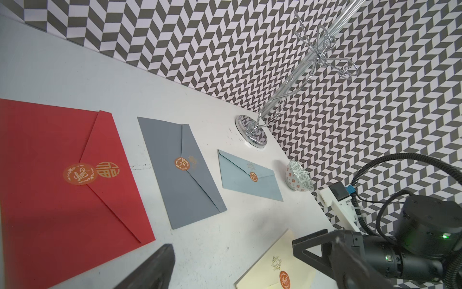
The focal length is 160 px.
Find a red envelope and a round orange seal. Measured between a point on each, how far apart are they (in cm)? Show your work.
Red envelope: at (74, 218), depth ≈ 18.3 cm
Round orange seal: at (79, 174), depth ≈ 20.9 cm
Offset across the image ≈ 4.9 cm
Depth offset = 20.9 - 18.3 = 2.6 cm
Straight-line distance = √(offset across the image² + depth offset²) = √(4.9² + 2.6²) = 5.5 cm
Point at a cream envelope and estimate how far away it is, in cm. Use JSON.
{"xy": [278, 271], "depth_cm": 32.6}
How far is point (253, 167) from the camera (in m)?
0.490
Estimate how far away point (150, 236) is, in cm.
21.9
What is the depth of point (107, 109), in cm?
29.3
